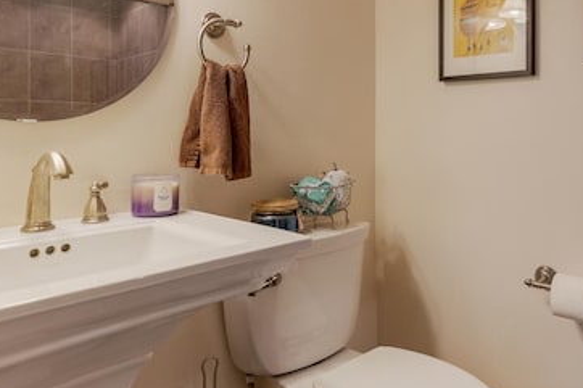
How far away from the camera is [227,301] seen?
1.39 m

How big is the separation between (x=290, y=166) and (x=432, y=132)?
51 centimetres

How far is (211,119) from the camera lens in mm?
1262

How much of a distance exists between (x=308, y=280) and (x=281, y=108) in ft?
1.78

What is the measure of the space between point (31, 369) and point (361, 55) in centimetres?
139

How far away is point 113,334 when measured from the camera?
780 millimetres

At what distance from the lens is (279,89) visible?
1.54m

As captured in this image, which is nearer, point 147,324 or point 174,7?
point 147,324

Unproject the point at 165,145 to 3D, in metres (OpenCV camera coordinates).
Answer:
(-0.31, -0.13, 1.31)

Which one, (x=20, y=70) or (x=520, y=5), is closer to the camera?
(x=20, y=70)

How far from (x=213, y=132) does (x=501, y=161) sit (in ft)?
2.86

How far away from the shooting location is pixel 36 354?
2.33ft

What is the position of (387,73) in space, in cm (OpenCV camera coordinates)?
(36, -46, 178)

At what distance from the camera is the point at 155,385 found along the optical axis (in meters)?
1.34

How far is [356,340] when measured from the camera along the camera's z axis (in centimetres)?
185

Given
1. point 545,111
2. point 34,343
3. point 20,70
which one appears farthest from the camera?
point 545,111

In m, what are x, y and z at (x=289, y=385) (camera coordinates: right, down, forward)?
(0.00, 0.50, 1.35)

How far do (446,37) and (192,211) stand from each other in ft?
3.22

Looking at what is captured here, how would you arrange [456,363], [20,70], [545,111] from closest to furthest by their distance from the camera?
[20,70]
[545,111]
[456,363]

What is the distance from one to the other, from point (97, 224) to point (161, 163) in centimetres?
23

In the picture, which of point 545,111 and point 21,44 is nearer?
point 21,44

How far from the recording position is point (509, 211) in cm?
144

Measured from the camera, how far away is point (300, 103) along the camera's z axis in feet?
5.22
